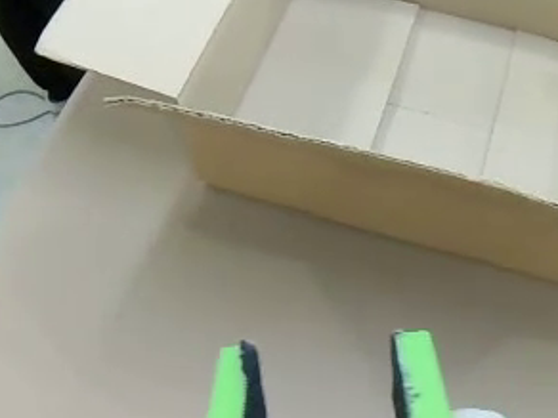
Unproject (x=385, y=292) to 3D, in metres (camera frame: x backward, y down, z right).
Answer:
(-0.517, 0.064, 0.080)

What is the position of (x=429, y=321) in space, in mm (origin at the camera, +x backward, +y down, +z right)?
(-504, 85, 112)

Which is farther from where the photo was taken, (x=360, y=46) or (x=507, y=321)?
(x=360, y=46)

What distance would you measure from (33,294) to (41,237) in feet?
0.167

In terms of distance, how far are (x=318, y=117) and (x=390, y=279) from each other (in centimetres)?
15.8

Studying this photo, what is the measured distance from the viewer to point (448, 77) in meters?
0.607

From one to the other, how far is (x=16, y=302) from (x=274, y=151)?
242mm

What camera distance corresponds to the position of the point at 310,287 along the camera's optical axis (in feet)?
1.713

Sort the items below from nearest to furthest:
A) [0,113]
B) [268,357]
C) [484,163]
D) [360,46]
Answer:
[268,357] < [484,163] < [360,46] < [0,113]

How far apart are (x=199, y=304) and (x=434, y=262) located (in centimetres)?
18.3

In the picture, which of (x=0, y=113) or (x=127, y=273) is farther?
(x=0, y=113)

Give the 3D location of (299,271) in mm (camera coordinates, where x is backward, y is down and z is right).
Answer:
(-529, 48, 15)

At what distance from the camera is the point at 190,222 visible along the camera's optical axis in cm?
55.3

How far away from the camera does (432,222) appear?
1.626ft

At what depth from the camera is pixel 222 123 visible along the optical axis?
1.536 ft

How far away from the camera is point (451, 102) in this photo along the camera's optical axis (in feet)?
1.947

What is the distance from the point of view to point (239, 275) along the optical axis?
529mm

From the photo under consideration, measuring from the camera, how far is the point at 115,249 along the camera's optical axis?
0.544 m

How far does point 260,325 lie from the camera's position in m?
0.510

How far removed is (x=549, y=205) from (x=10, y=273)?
0.413 meters

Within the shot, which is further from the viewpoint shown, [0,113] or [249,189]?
[0,113]

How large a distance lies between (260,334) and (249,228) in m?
0.089

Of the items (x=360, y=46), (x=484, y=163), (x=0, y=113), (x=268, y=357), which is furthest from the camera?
(x=0, y=113)
